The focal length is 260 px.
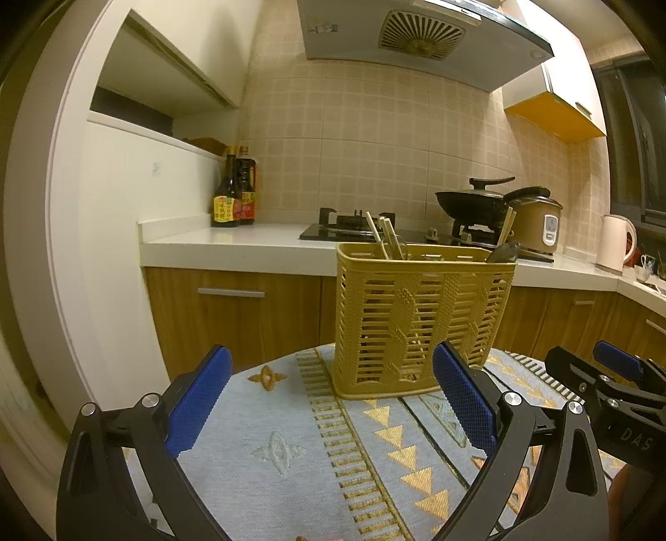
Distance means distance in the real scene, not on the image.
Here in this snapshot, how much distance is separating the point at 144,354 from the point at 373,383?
20.49 inches

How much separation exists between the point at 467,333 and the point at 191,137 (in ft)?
3.964

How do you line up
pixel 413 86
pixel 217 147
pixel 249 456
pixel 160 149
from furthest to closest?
pixel 413 86 → pixel 217 147 → pixel 160 149 → pixel 249 456

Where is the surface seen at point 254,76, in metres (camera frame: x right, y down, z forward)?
(-0.348, -0.886, 0.840)

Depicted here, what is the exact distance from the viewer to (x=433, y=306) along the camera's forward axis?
21.4cm

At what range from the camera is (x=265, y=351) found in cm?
51.1

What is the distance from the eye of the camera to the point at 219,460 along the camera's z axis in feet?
0.501

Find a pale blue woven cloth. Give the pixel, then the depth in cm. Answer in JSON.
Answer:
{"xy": [267, 420], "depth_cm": 20.5}

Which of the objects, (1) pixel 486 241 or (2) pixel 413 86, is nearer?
(1) pixel 486 241

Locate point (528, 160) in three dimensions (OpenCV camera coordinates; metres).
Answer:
(1.012, -0.601, 0.935)

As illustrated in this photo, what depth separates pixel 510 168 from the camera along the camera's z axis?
0.953m

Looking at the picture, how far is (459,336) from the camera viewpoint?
0.765 ft

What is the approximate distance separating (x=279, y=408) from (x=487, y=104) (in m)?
1.422

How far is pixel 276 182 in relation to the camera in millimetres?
976

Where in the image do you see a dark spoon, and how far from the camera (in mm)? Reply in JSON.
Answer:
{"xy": [504, 252], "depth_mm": 204}

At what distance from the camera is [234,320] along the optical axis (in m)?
0.492

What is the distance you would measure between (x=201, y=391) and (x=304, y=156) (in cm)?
102.3

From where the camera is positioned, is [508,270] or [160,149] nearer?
[508,270]

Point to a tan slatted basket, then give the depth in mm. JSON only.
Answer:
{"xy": [421, 321], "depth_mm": 218}

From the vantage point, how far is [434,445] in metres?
0.178
